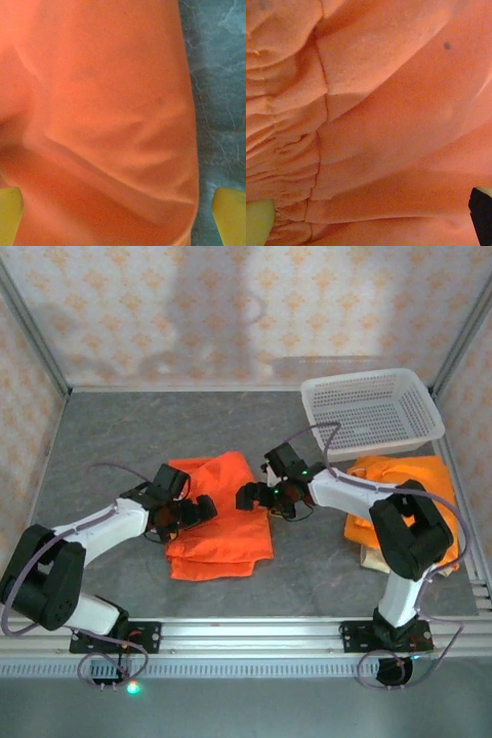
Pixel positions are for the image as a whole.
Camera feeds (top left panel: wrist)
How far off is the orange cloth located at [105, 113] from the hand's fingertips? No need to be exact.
Close to 5 centimeters.
